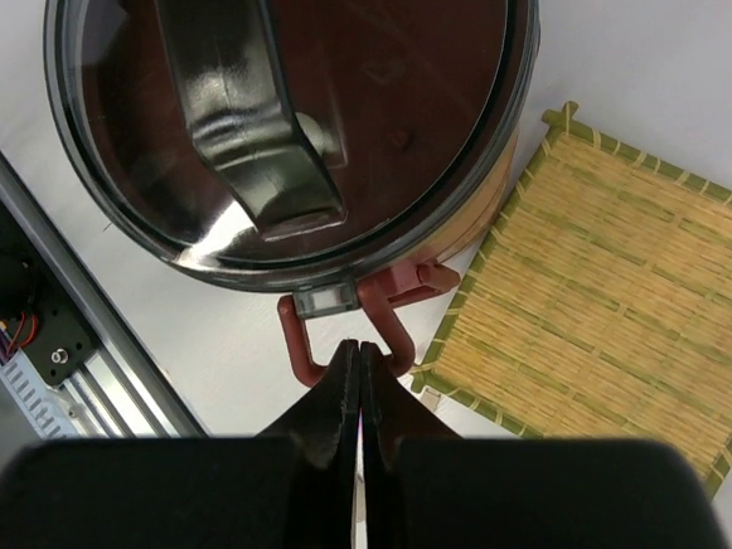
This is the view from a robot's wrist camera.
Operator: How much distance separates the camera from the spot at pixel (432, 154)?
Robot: 14.4 centimetres.
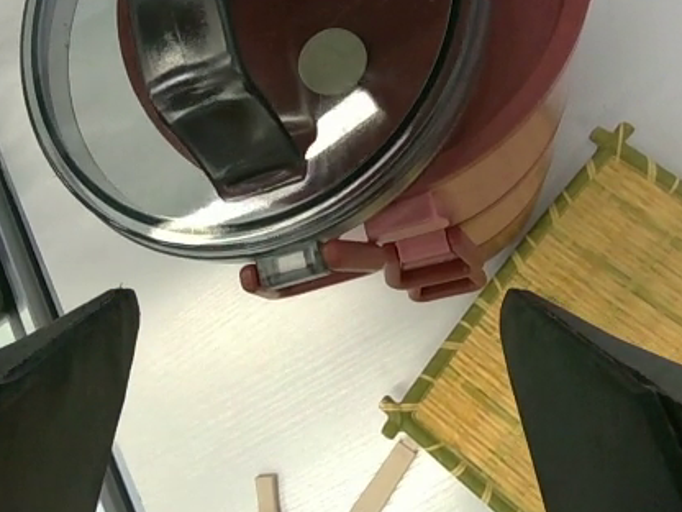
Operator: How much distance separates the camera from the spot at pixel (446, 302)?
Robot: 39.7 centimetres.
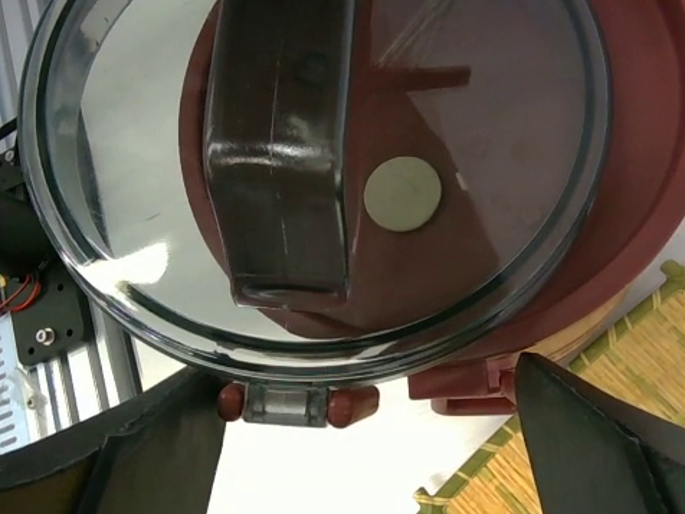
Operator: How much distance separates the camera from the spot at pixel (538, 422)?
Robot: 12.6 centimetres.
